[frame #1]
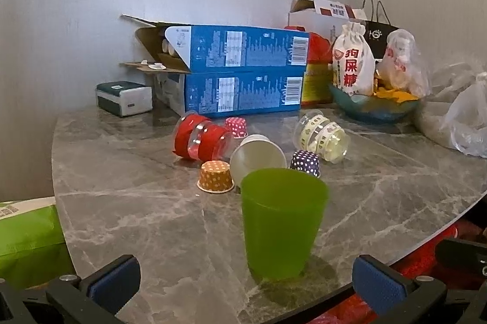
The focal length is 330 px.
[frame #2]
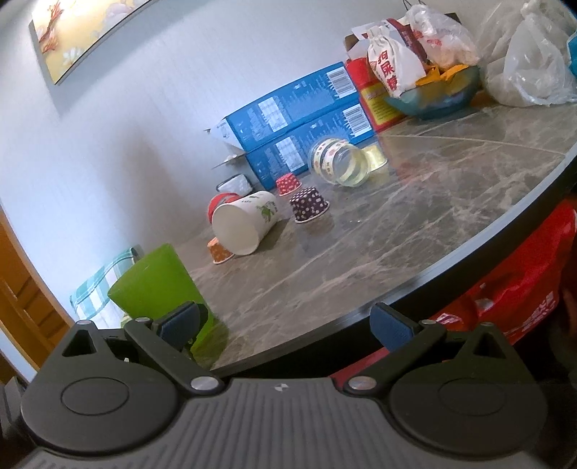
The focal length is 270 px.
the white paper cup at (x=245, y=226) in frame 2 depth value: 31.9cm
